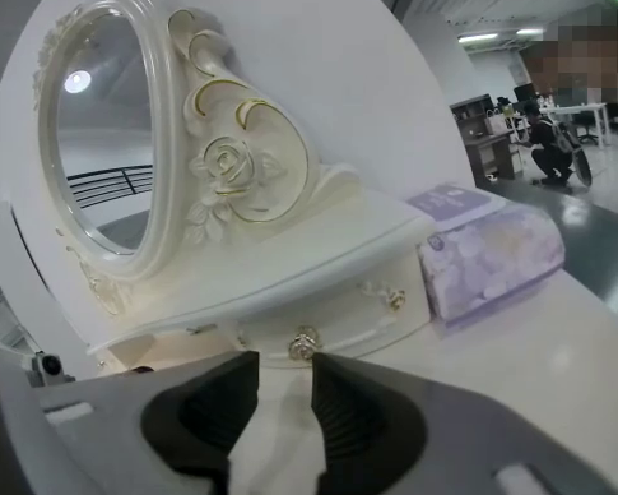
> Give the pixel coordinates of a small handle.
(394, 297)
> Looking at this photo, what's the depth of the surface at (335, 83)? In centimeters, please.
18cm
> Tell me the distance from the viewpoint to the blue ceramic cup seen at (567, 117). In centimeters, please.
I don't see the blue ceramic cup anywhere in the frame.
